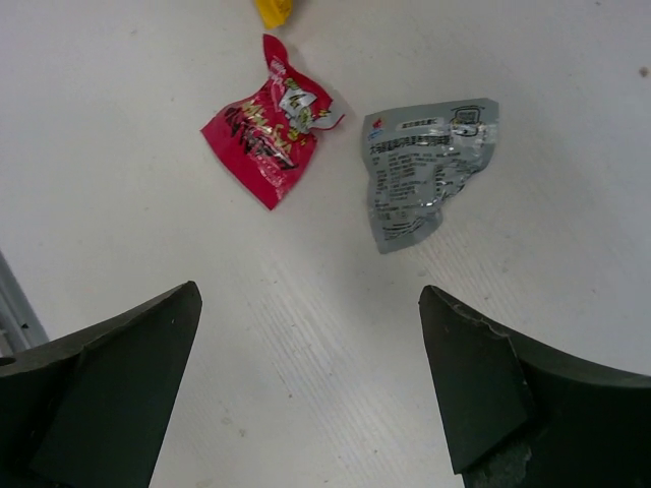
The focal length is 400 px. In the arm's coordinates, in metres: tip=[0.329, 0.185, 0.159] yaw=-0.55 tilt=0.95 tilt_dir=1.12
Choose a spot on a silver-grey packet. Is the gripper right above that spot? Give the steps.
Silver-grey packet: pixel (421, 149)
Going straight down, the gripper lands at: (345, 284)
Offset right in the picture: about 0.052 m
Offset up in the picture: about 0.088 m
Picture right, in the arm's axes = (cos(yaw), sin(yaw)) = (cos(-0.55), sin(-0.55)) = (0.853, -0.523)
Picture up, in the arm's axes = (-sin(yaw), cos(yaw)) = (0.523, 0.853)
Move = offset right * picture right + offset up * picture up = 0.052 * (0.853, -0.523) + 0.088 * (0.523, 0.853) = (0.090, 0.048) m
Target = tip + move = (0.329, 0.185) + (0.090, 0.048) = (0.419, 0.233) m
Distance to move = sqrt(0.090^2 + 0.048^2) = 0.102 m
Lined up (within 0.02 m)? 0.102 >= 0.02, so no
